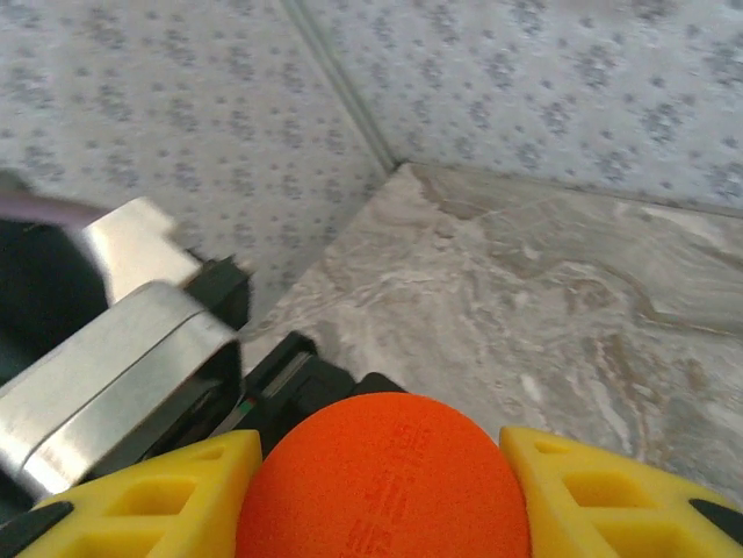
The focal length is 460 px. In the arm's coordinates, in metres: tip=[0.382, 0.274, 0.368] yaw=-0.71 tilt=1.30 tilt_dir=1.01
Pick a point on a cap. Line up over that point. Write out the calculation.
Cap: at (383, 477)
Where the gripper would land: (378, 451)
Gap right in the picture ≈ 0.006 m
Gap up in the picture ≈ -0.010 m
Picture right, in the arm's axes = (cos(yaw), sin(yaw)) = (cos(-0.71), sin(-0.71)) = (0.758, -0.652)
Picture up, in the arm's axes = (-sin(yaw), cos(yaw)) = (0.652, 0.758)
Move = gap right × picture right + gap up × picture up = 0.006 × (0.758, -0.652) + (-0.010) × (0.652, 0.758) = (-0.002, -0.011) m
Goal = tip + move = (0.382, 0.274) + (-0.002, -0.011) = (0.380, 0.263) m
Distance to move = √((-0.002)² + (-0.011)²) = 0.011 m
Lined up before the move (within 0.02 m)? 0.011 < 0.02, so yes
